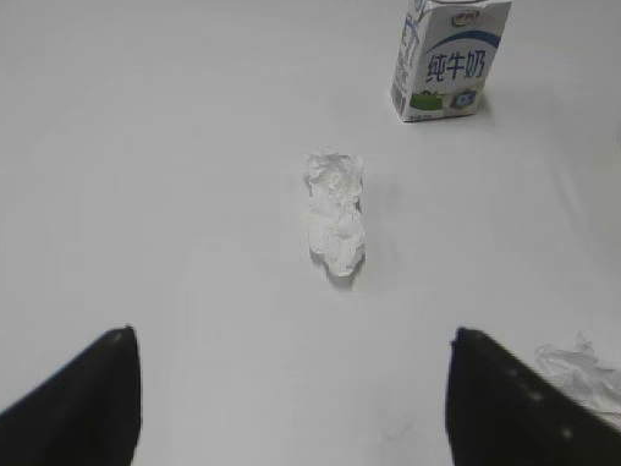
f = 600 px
### Follow the gripper's pointing line: does it get within 3 centimetres of the crumpled tissue seen at [333, 209]?
No

### Which way must you shift to be aligned with the milk carton seen at [449, 49]: left or right?
Right

### tcp to the milk carton seen at [449, 49] along the approach axis, how far
36.0 centimetres

### If we only count the gripper's forward direction, how far is the crumpled tissue seen at [333, 209] from the fingertips?
28.3 centimetres

